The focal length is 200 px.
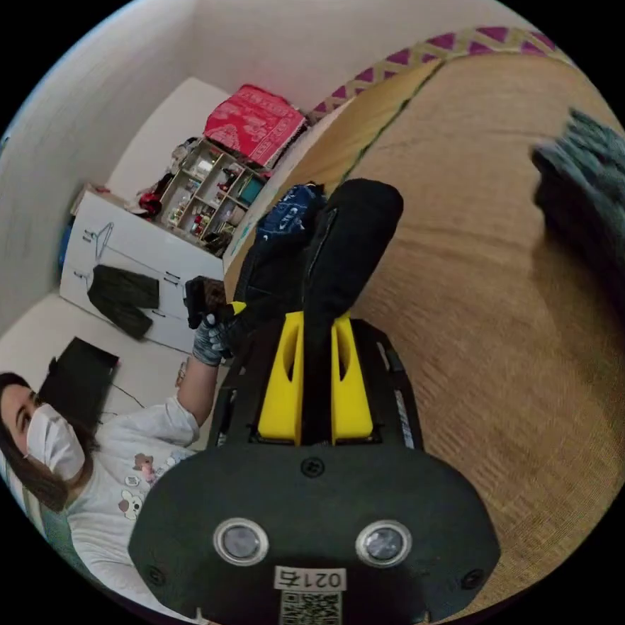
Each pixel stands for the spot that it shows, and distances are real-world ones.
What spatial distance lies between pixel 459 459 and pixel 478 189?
355 mm

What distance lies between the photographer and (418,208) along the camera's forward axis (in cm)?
28.5

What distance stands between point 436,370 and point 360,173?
0.54 meters

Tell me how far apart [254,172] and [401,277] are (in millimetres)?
2906

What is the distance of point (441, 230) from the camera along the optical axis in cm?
24.0

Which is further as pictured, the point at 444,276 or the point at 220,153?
the point at 220,153

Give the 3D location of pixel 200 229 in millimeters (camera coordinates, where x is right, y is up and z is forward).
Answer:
(-1577, 1154, 2399)

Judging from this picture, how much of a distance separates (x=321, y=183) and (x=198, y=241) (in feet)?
7.67

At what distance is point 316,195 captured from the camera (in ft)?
1.80

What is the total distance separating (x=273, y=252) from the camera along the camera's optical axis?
609 mm

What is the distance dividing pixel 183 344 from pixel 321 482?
291.4 cm

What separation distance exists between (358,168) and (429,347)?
0.56 meters

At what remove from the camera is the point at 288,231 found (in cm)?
54.2

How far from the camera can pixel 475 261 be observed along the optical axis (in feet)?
0.62

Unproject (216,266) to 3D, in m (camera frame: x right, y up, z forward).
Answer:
(-1.178, 0.563, 2.247)

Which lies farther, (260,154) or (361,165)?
(260,154)

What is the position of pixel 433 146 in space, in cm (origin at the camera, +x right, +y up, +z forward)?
(26.5, 36.9, 29.7)

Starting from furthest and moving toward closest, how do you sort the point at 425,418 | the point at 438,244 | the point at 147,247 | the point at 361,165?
the point at 147,247
the point at 361,165
the point at 438,244
the point at 425,418

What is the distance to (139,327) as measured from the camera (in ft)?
6.05

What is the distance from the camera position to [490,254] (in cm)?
17.5

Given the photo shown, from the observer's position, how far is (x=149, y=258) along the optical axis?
1.86 meters

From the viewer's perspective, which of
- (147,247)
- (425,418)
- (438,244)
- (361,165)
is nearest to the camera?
(425,418)

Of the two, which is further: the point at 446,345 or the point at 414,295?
the point at 414,295
